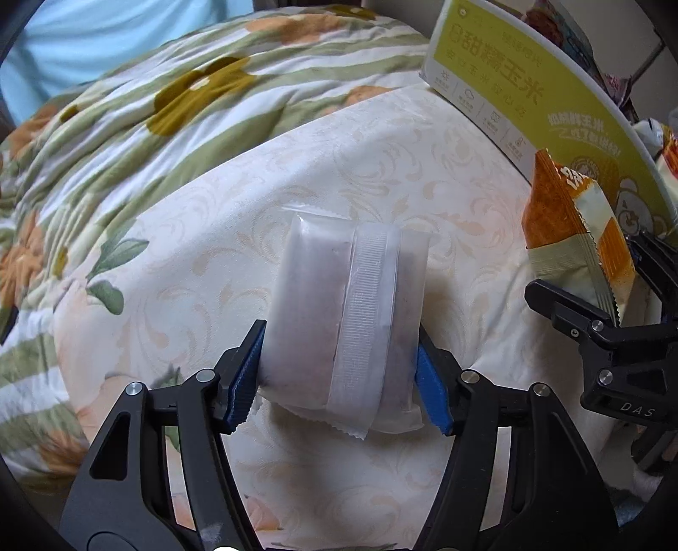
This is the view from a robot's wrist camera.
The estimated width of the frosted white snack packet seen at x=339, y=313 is 0.060m.
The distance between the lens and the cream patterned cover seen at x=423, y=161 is 0.182m.
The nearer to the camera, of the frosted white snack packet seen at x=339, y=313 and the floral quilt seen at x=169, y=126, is the frosted white snack packet.
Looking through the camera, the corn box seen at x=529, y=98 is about 0.143m away.
